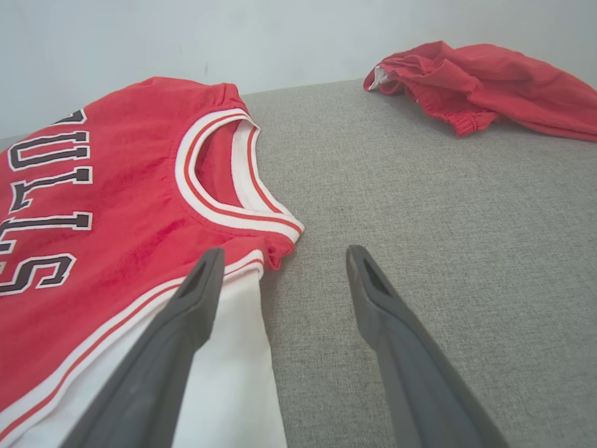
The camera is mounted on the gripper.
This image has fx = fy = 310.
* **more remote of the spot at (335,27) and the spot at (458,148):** the spot at (335,27)
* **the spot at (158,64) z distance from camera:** 55 centimetres
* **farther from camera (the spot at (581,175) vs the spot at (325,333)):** the spot at (581,175)
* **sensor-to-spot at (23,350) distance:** 15 centimetres
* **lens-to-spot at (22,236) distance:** 19 centimetres
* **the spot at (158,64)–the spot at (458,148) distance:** 52 centimetres
